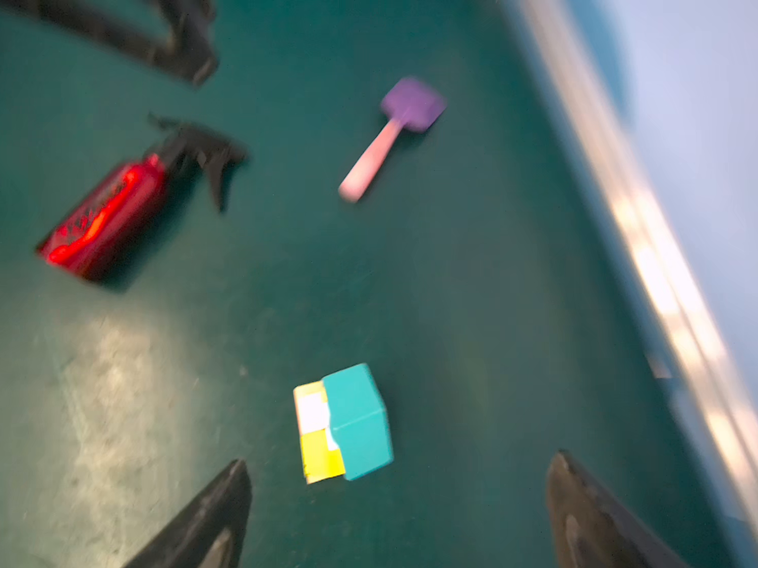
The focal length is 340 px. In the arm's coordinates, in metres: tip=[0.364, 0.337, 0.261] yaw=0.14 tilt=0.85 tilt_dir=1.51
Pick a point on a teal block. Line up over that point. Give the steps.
Teal block: pixel (357, 420)
Spot straight below the gripper: (344, 446)
Error right in the image: about 0.006 m
Error up in the image: about 0.013 m
Image right, in the arm's axes = (cos(yaw), sin(yaw)) = (cos(0.14), sin(0.14)) = (0.990, 0.140)
Image up, in the arm's axes = (-sin(yaw), cos(yaw)) = (-0.140, 0.990)
Move = error right * image right + error up * image up = 0.006 * (0.990, 0.140) + 0.013 * (-0.140, 0.990) = (0.004, 0.014) m
Goal = tip + move = (0.364, 0.337) + (0.004, 0.014) = (0.368, 0.351) m
Length of the move = sqrt(0.004^2 + 0.014^2) = 0.015 m
Lined up before moving (within 0.02 m)? 0.015 < 0.02, so yes
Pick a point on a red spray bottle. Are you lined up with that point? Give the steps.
Red spray bottle: pixel (109, 227)
Spot straight below the gripper: (344, 446)
Error right in the image: about -0.202 m
Error up in the image: about 0.162 m
Image right, in the arm's axes = (cos(yaw), sin(yaw)) = (cos(0.14), sin(0.14)) = (0.990, 0.140)
Image up, in the arm's axes = (-sin(yaw), cos(yaw)) = (-0.140, 0.990)
Move = error right * image right + error up * image up = -0.202 * (0.990, 0.140) + 0.162 * (-0.140, 0.990) = (-0.223, 0.132) m
Goal = tip + move = (0.364, 0.337) + (-0.223, 0.132) = (0.141, 0.469) m
Length of the move = sqrt((-0.223)^2 + 0.132^2) = 0.259 m
Lined up (within 0.02 m)? 0.259 >= 0.02, so no
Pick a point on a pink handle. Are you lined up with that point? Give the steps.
Pink handle: pixel (370, 165)
Spot straight below the gripper: (344, 446)
Error right in the image: about 0.029 m
Error up in the image: about 0.266 m
Image right, in the arm's axes = (cos(yaw), sin(yaw)) = (cos(0.14), sin(0.14)) = (0.990, 0.140)
Image up, in the arm's axes = (-sin(yaw), cos(yaw)) = (-0.140, 0.990)
Move = error right * image right + error up * image up = 0.029 * (0.990, 0.140) + 0.266 * (-0.140, 0.990) = (-0.009, 0.267) m
Goal = tip + move = (0.364, 0.337) + (-0.009, 0.267) = (0.355, 0.604) m
Length of the move = sqrt((-0.009)^2 + 0.267^2) = 0.267 m
Lined up (within 0.02 m)? 0.267 >= 0.02, so no
